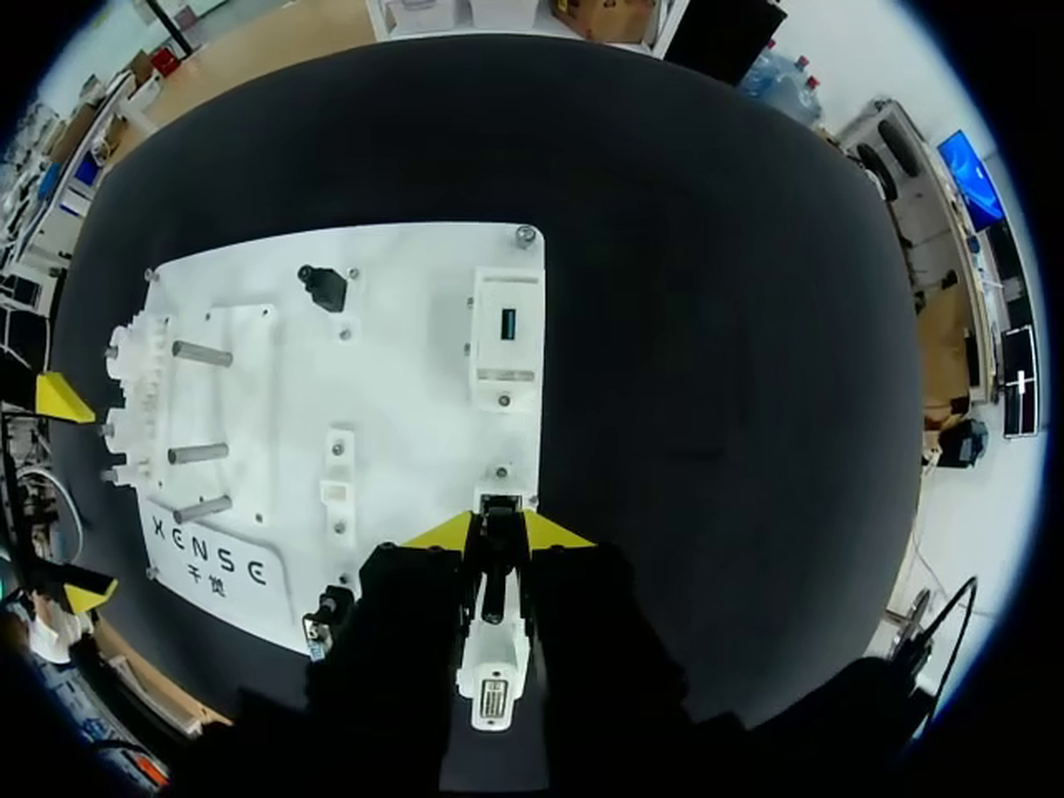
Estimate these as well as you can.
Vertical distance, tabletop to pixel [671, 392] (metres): 0.000
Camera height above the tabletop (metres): 0.160
